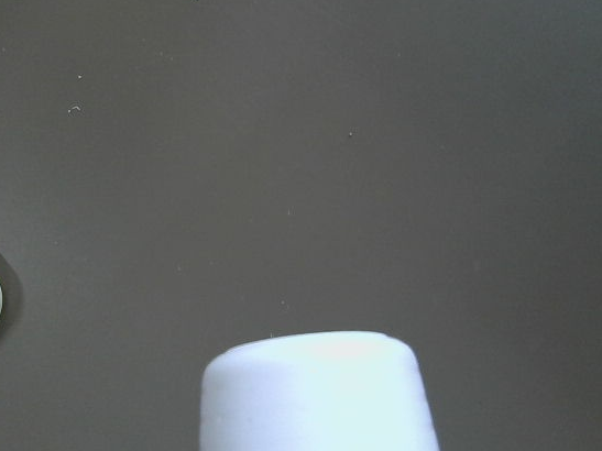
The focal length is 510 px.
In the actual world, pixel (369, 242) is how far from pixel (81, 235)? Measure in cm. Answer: approximately 22.8 centimetres
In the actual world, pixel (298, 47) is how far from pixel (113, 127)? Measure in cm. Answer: approximately 15.9 centimetres
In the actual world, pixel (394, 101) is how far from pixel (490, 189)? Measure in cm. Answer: approximately 8.6 centimetres
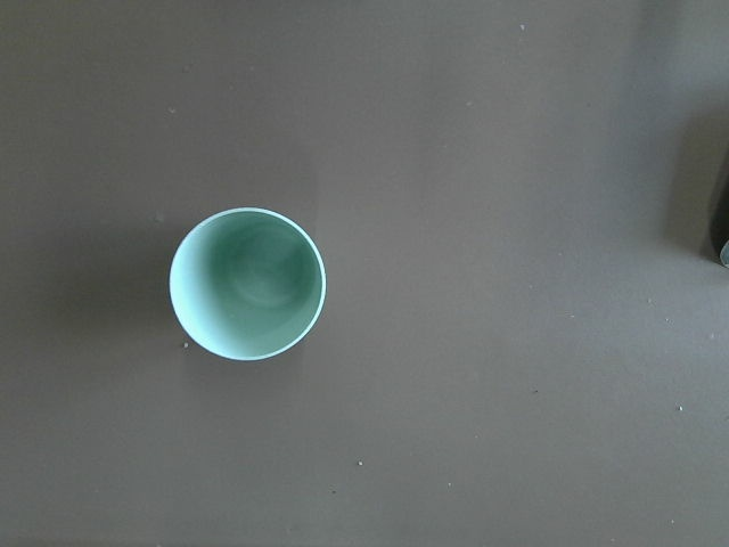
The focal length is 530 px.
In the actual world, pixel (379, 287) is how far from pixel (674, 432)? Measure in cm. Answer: approximately 23.6 centimetres
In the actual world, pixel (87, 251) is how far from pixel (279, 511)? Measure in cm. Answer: approximately 21.7 centimetres
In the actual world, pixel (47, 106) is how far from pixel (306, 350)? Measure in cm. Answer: approximately 22.1 centimetres
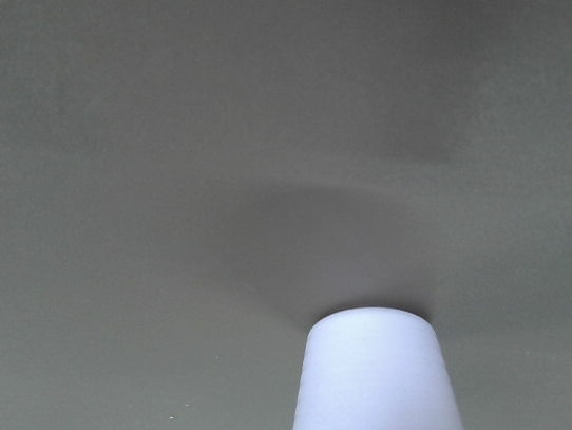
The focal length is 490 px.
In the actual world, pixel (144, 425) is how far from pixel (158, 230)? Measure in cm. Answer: approximately 28.4 centimetres
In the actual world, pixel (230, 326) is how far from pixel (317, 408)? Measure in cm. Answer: approximately 7.0 centimetres
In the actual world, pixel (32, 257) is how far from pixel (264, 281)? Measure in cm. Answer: approximately 8.5 centimetres
